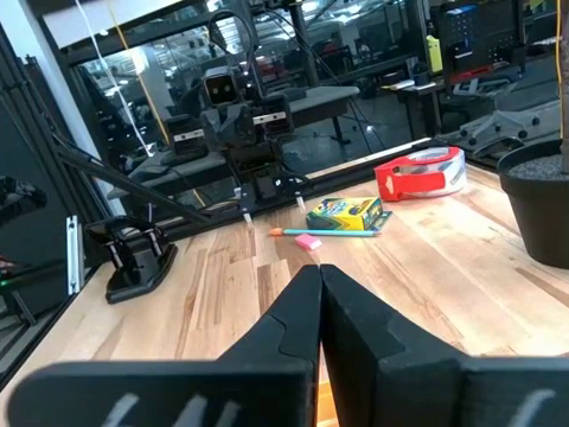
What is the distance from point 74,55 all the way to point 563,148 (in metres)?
4.13

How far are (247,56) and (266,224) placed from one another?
29.4 cm

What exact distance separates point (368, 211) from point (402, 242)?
0.08 m

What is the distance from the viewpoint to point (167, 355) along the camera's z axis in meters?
0.42

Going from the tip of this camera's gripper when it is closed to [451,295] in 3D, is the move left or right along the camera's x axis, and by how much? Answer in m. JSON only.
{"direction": "right", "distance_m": 0.154}

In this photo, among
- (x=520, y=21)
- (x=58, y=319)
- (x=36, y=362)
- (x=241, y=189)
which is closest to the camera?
(x=36, y=362)

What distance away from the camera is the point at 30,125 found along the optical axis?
66.8cm

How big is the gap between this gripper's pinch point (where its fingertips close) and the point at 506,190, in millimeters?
341

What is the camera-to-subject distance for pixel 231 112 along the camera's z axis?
56.7 cm

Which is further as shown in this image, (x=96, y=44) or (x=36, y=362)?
(x=96, y=44)

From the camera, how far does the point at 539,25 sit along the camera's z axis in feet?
7.61

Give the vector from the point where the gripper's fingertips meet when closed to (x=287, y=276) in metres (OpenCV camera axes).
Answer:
(-0.007, 0.065, 0.396)

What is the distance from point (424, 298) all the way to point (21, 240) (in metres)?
3.08

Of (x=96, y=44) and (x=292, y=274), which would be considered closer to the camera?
(x=292, y=274)

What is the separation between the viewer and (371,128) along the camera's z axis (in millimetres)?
3530

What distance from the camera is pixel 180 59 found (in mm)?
3618

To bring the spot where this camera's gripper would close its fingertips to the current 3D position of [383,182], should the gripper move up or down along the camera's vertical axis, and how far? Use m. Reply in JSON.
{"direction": "up", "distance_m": 0.071}

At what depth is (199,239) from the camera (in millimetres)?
735

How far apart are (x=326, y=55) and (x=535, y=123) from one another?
2.02 metres

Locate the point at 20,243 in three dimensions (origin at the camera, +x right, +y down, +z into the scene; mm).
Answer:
(-1883, 216, 2717)

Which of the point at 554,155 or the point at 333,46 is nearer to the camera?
the point at 554,155

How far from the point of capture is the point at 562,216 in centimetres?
33.7

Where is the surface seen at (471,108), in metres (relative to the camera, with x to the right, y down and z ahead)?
(1.813, -1.019, 3.700)

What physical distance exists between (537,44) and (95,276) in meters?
2.71

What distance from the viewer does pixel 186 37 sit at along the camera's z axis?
358.4 cm

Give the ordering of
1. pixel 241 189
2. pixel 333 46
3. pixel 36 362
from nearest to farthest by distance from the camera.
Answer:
pixel 36 362, pixel 241 189, pixel 333 46

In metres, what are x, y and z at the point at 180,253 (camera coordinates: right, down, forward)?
(-0.188, 0.072, 0.697)
